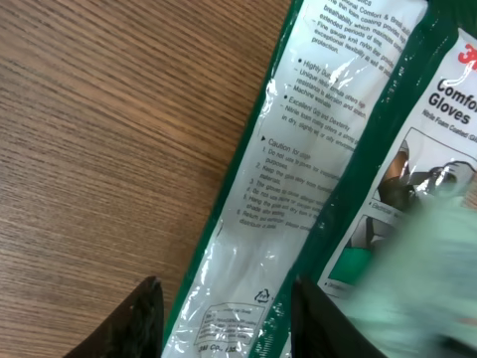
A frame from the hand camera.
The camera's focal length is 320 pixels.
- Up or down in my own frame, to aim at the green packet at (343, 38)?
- Up in the wrist-cam view.
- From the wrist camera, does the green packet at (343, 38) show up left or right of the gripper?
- right
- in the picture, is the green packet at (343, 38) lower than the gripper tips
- No.
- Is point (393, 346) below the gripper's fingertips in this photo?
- Yes.
